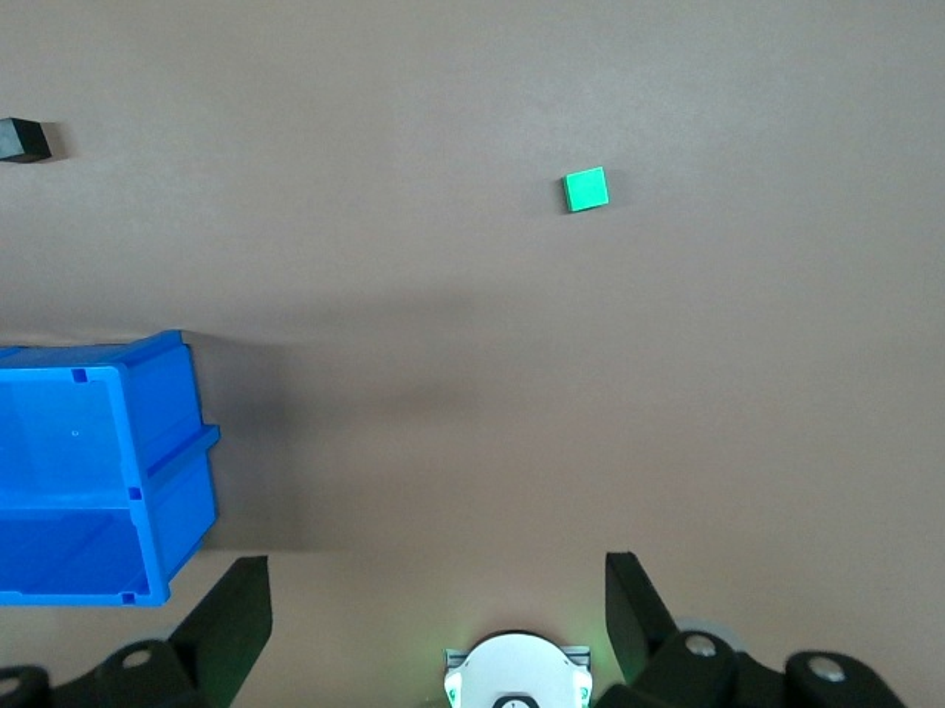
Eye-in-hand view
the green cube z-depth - 550 millimeters
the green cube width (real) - 38 millimeters
